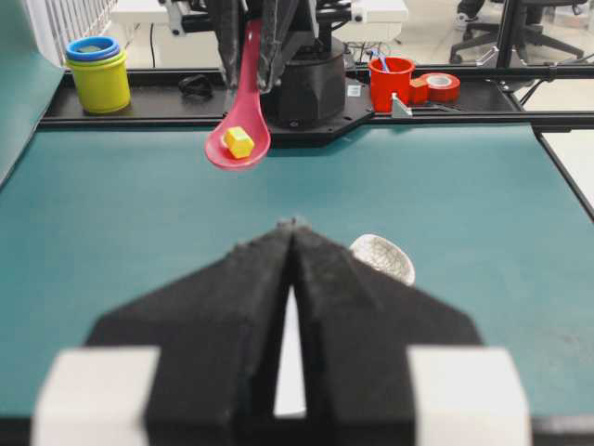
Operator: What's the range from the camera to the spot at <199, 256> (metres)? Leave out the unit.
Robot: 0.587
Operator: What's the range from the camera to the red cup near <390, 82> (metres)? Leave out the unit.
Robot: 0.823
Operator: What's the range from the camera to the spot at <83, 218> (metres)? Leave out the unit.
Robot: 0.640
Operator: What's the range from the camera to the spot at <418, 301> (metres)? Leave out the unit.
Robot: 0.072
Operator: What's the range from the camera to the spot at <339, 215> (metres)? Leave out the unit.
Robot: 0.638
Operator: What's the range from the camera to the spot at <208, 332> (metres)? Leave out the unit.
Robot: 0.063
